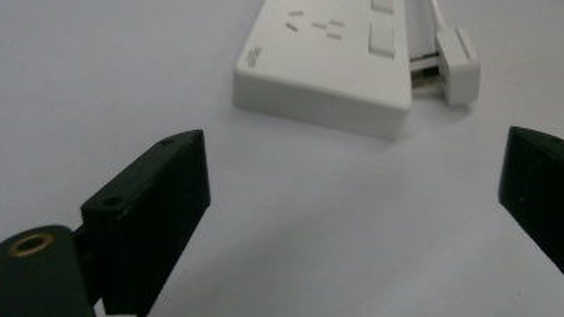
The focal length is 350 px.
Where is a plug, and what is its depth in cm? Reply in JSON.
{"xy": [457, 61], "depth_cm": 18.0}
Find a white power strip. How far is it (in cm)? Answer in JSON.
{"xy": [322, 66], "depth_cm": 17.1}
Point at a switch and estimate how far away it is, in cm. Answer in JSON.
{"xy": [382, 34], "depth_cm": 19.5}
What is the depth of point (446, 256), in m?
0.14
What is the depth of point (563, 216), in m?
0.08
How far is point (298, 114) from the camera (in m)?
0.17
